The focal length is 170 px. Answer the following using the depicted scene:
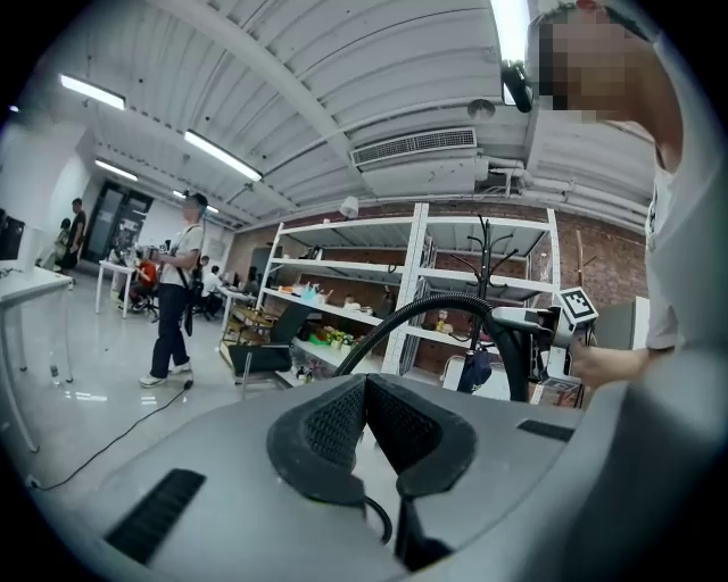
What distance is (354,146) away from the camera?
1.770 m

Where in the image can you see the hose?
(396,321)

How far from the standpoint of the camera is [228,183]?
2.789m

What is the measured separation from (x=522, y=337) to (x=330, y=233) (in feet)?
6.895

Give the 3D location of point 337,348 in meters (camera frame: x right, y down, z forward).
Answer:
(-0.302, 0.628, 1.756)

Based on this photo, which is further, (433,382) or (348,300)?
(348,300)

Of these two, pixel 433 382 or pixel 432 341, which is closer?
pixel 433 382

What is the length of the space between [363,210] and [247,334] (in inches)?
93.50

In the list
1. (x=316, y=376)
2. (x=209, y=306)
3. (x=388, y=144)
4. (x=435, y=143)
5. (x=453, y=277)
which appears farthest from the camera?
(x=209, y=306)

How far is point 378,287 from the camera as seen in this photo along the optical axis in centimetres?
211.4

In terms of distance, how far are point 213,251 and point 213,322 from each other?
10.220 feet

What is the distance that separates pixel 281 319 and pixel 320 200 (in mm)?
2610

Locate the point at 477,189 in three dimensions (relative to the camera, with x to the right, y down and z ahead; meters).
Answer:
(1.287, -1.162, 1.616)

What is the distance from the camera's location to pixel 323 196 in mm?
3025

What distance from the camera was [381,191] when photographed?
6.893 feet

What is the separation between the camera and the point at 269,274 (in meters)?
2.362

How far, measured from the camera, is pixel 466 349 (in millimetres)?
1509

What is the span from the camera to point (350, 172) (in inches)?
89.55
